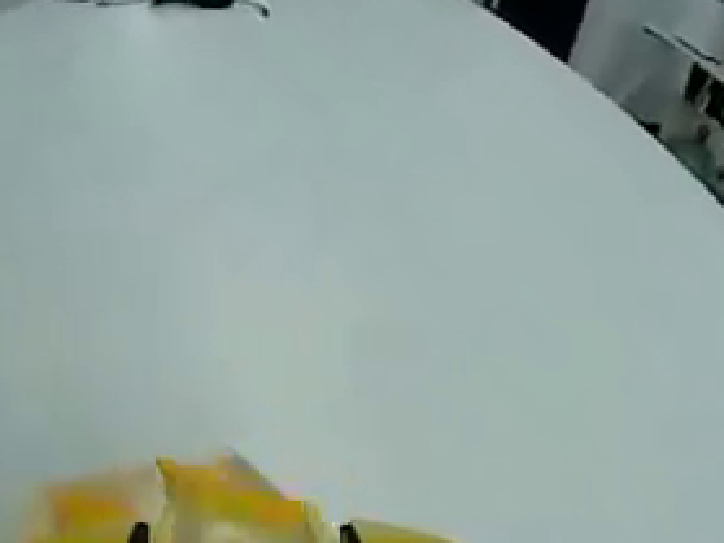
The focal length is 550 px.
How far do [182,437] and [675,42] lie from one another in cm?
244.6

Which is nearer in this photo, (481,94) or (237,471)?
(237,471)

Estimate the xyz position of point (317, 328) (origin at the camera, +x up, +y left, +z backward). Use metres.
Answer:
(-0.041, 0.032, -0.396)

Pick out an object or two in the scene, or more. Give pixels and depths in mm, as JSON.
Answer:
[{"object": "bench", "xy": [338, 248], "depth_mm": 463}]

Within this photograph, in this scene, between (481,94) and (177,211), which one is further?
(481,94)

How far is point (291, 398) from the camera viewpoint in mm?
349

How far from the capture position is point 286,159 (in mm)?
537

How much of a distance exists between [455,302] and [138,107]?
395 mm

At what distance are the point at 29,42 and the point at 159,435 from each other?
649mm

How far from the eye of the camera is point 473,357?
0.41 m

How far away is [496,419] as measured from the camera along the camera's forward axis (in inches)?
14.86

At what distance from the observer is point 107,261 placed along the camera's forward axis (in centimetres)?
39.0

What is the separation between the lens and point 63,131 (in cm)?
49.6

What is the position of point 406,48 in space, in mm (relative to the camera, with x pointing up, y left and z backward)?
(367, -85, -857)

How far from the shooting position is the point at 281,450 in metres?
0.32

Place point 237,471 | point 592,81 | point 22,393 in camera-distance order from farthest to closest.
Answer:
point 592,81, point 22,393, point 237,471

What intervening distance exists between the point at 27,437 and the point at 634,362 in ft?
1.60

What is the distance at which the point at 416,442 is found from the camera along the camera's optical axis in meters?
0.35
